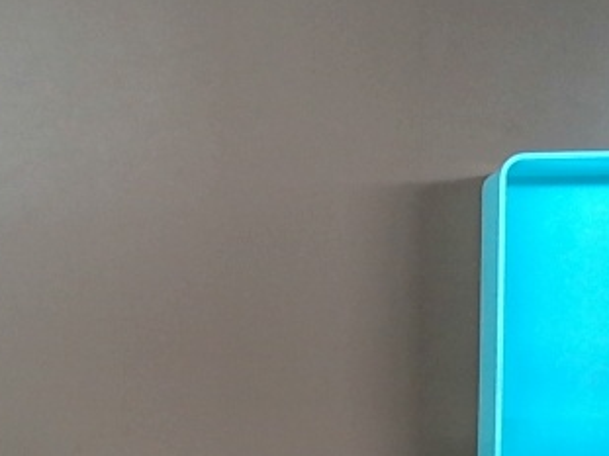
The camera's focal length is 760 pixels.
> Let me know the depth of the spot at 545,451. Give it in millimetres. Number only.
578
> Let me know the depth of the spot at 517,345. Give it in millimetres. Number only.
576
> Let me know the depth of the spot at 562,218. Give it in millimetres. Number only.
573
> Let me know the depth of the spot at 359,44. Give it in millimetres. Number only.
577
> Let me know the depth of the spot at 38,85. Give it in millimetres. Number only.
585
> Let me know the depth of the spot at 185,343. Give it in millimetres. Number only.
588
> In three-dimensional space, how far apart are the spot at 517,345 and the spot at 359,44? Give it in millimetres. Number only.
256
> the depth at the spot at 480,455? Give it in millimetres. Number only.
546
